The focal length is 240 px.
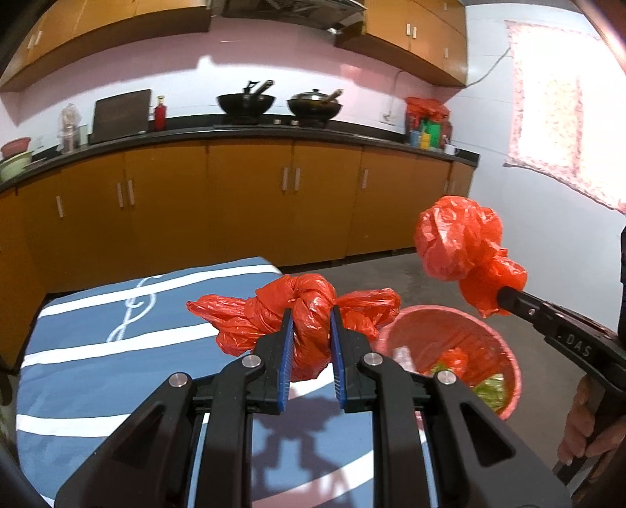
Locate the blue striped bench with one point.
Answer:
(117, 352)

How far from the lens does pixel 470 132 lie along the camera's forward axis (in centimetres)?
150.2

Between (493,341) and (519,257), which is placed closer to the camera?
(493,341)

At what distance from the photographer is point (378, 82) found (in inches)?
58.62

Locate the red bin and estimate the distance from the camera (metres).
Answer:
(505, 360), 0.299 metres

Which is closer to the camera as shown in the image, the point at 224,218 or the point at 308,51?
the point at 224,218

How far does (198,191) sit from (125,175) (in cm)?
35.6

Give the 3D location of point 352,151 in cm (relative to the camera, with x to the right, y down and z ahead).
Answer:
(19.7, -51.2, 111.9)

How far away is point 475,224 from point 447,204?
1.00 inches

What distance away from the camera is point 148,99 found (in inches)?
38.07

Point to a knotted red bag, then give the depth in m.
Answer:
[311,313], 0.110 m

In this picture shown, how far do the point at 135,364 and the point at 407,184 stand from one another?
149.9 cm

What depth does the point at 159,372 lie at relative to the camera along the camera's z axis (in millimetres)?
237

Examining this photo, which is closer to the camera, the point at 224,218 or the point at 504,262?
the point at 504,262

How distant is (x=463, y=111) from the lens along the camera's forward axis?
1500mm

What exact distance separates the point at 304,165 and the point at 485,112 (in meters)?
1.62

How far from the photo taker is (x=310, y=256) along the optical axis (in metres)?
1.33

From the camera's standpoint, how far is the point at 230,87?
117.0cm

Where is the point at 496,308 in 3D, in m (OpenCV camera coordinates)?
(0.149, 0.045, 0.150)

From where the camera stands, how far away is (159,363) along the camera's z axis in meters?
0.25
